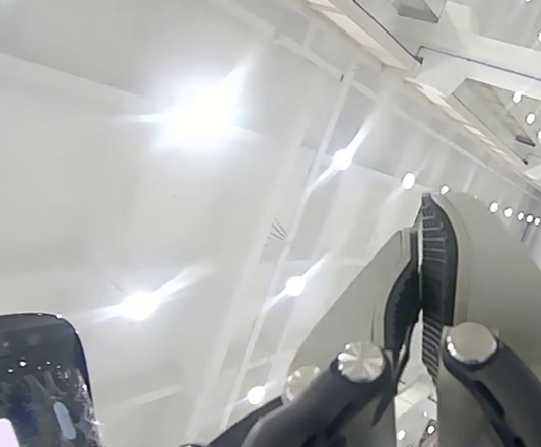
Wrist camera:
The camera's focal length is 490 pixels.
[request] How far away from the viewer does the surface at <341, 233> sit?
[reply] Roughly 215 in from the viewpoint.
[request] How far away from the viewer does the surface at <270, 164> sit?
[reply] Roughly 179 in from the viewpoint.
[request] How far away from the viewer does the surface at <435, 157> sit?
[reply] Roughly 244 in from the viewpoint.
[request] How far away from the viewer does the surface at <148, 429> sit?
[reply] Roughly 185 in from the viewpoint.
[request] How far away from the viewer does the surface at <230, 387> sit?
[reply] Roughly 203 in from the viewpoint.
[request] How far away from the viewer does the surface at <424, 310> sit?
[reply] Roughly 5 in from the viewpoint.
